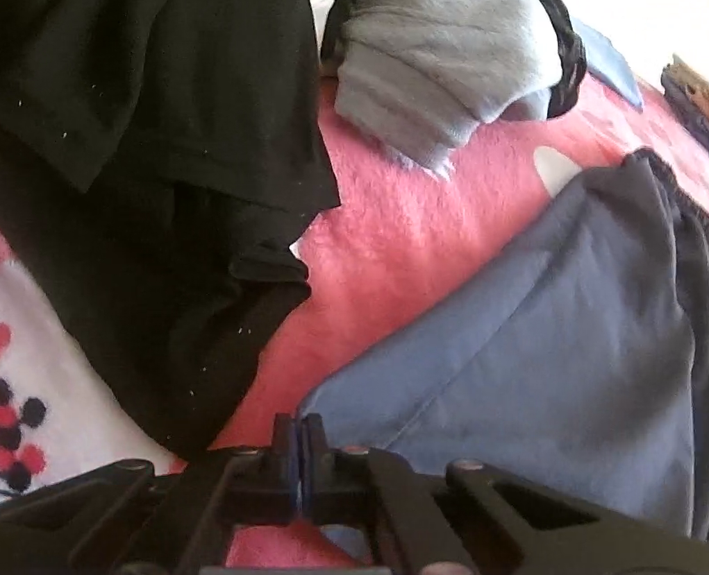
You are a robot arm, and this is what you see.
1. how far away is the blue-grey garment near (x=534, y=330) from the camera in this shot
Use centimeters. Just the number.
26.3
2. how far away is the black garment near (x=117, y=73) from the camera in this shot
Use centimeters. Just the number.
14.9
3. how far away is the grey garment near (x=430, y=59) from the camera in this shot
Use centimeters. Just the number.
27.4
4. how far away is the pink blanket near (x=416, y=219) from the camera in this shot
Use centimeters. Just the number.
28.3
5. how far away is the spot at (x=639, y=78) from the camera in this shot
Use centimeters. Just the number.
72.2
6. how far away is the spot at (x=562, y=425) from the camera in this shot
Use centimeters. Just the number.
24.1
